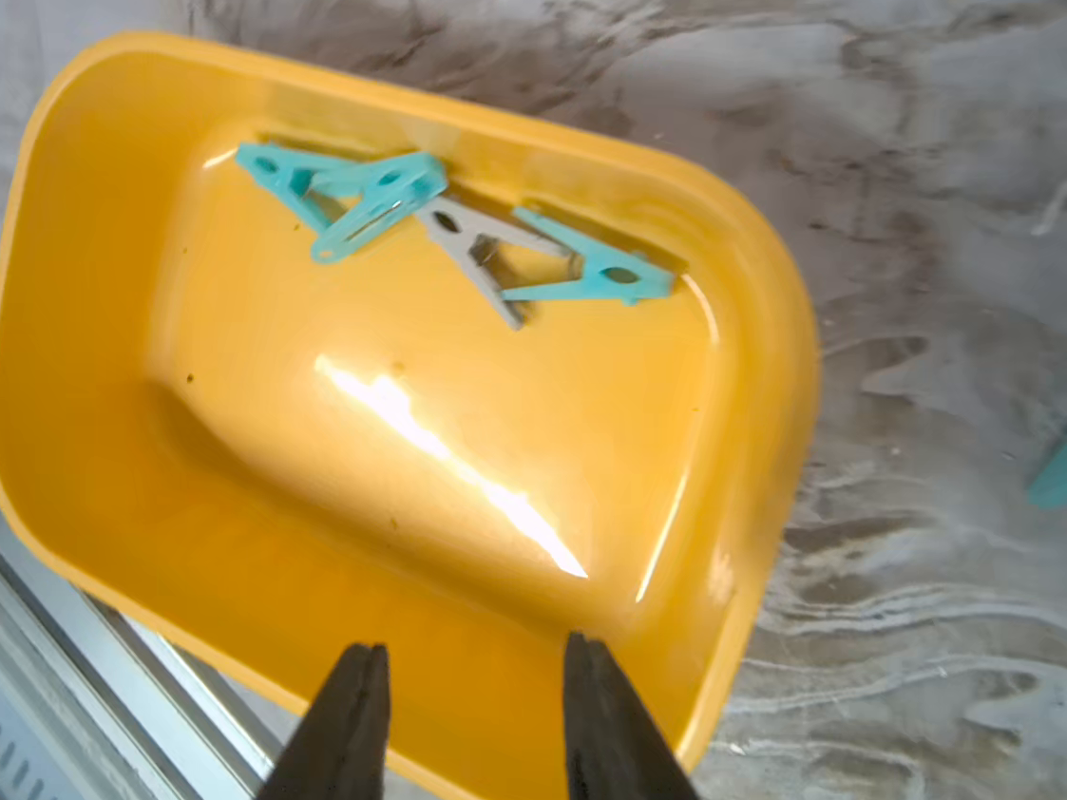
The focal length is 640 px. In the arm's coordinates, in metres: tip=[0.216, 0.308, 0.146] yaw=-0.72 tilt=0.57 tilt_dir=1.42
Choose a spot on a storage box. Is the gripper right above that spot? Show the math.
Storage box: pixel (12, 336)
Spot straight below the gripper: (606, 478)
Error right in the picture ~ -0.190 m
Error up in the picture ~ 0.042 m
Picture right, in the arm's axes = (cos(yaw), sin(yaw)) = (cos(-0.72), sin(-0.72)) = (0.752, -0.659)
Picture up, in the arm's axes = (-sin(yaw), cos(yaw)) = (0.659, 0.752)
Move = error right * picture right + error up * picture up = -0.190 * (0.752, -0.659) + 0.042 * (0.659, 0.752) = (-0.115, 0.157) m
Goal = tip + move = (0.216, 0.308) + (-0.115, 0.157) = (0.101, 0.465) m
Length of the move = sqrt((-0.115)**2 + 0.157**2) = 0.195 m
Lined up (within 0.02 m)? 0.195 >= 0.02, so no
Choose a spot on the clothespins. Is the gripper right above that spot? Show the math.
Clothespins: pixel (409, 178)
Spot straight below the gripper: (606, 478)
Error right in the picture ~ -0.061 m
Error up in the picture ~ 0.092 m
Picture right, in the arm's axes = (cos(yaw), sin(yaw)) = (cos(-0.72), sin(-0.72)) = (0.752, -0.659)
Picture up, in the arm's axes = (-sin(yaw), cos(yaw)) = (0.659, 0.752)
Move = error right * picture right + error up * picture up = -0.061 * (0.752, -0.659) + 0.092 * (0.659, 0.752) = (0.015, 0.109) m
Goal = tip + move = (0.216, 0.308) + (0.015, 0.109) = (0.231, 0.417) m
Length of the move = sqrt(0.015**2 + 0.109**2) = 0.110 m
Lined up (within 0.02 m)? 0.110 >= 0.02, so no
